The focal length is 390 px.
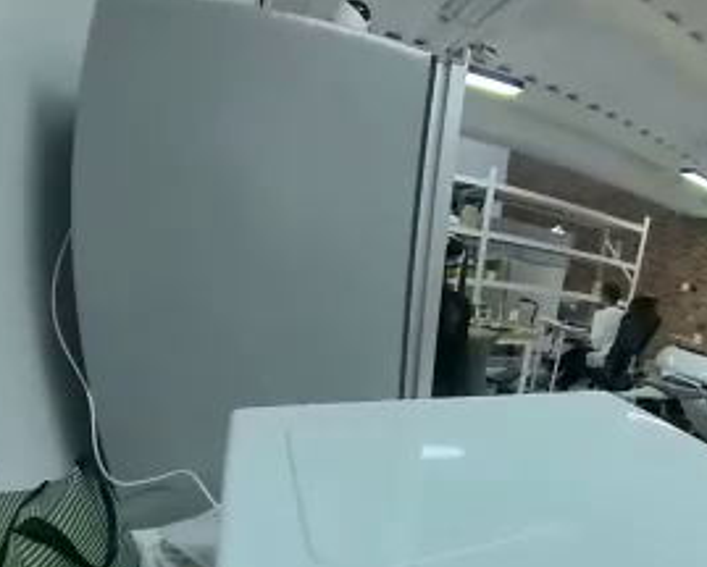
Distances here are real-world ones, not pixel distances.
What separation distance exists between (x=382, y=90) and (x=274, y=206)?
259 mm

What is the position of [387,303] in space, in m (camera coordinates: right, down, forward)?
(0.057, 0.032, 0.697)

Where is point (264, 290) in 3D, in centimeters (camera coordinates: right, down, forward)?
(-13.8, 0.8, 65.3)

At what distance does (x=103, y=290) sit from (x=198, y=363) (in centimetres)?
18.0

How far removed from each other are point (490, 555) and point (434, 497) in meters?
0.046

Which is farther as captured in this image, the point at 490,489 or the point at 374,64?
the point at 374,64

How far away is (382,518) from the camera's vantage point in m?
0.167

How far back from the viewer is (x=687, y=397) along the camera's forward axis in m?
0.805

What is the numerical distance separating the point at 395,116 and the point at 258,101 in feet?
0.704

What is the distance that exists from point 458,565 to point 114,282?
63.2cm

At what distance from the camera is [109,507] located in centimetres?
38.1

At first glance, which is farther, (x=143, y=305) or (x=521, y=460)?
(x=143, y=305)

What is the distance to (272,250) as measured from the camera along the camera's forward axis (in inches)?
25.83

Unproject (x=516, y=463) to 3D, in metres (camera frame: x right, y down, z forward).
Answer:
(0.095, 0.103, 0.204)

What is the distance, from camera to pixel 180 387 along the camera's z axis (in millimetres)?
619

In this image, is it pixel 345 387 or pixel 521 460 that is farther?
pixel 345 387

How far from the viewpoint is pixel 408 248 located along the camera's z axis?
0.706 meters

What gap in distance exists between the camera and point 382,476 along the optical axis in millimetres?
202

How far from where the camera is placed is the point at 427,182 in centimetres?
70.6

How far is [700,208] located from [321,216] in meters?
5.131

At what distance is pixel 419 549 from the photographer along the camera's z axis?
0.471ft
